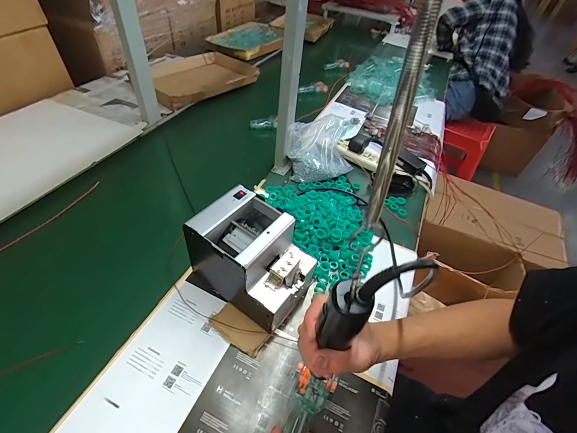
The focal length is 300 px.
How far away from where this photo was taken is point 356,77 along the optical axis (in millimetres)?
1272

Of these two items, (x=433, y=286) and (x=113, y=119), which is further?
(x=433, y=286)

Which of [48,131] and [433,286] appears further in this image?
[433,286]

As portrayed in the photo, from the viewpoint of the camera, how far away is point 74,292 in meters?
0.742

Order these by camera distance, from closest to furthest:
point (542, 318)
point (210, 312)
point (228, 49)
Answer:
point (542, 318) → point (210, 312) → point (228, 49)

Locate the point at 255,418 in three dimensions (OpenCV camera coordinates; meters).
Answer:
(-0.046, 0.285, 0.424)

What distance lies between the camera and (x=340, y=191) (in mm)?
763

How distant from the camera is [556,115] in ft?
6.419

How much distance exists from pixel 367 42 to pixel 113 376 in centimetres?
206.1

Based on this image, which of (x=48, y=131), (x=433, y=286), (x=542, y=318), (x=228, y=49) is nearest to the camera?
(x=542, y=318)

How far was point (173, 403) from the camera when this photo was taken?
1.391ft

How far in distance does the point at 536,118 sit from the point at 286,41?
2154 millimetres

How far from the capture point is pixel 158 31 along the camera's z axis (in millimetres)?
1375

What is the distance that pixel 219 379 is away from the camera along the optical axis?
0.454 meters

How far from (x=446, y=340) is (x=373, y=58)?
4.553 feet

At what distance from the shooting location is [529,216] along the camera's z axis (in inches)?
56.35

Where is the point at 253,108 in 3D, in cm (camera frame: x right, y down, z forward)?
(-14.2, -43.8, 121.9)

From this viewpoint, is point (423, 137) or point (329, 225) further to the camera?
point (423, 137)

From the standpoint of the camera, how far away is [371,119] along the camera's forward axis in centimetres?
106.0

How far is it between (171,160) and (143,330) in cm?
60.4

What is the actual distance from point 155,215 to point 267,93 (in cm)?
67.1

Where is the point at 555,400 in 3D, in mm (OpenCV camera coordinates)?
(242, 167, 273)

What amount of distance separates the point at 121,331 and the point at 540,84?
9.267 feet
